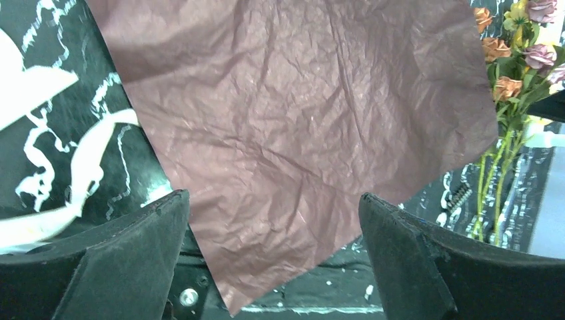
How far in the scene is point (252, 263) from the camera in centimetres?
36.7

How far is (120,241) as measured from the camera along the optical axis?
0.278ft

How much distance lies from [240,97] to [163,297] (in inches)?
10.14

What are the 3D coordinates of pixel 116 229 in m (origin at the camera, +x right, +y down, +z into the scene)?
(-0.052, 0.021, 0.092)

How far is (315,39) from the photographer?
373 mm

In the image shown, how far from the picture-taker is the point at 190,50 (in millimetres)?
309

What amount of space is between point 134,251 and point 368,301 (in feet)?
1.572

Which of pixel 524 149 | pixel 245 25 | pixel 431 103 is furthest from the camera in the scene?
pixel 524 149

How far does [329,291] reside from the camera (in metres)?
0.440

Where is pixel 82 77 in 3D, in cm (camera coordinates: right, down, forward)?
(-18.4, -8.1, 26.9)

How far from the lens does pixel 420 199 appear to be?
50.5 cm

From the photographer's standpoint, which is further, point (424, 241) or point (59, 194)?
point (59, 194)

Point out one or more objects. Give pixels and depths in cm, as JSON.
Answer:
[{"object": "paper", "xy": [300, 133], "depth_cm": 38.1}, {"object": "ribbon", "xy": [92, 147], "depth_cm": 27.9}]

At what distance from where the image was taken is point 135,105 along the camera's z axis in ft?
0.953

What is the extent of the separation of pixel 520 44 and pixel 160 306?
2.397 feet

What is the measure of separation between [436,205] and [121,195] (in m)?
0.512

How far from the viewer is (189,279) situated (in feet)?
1.112

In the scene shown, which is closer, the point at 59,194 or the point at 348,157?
the point at 59,194
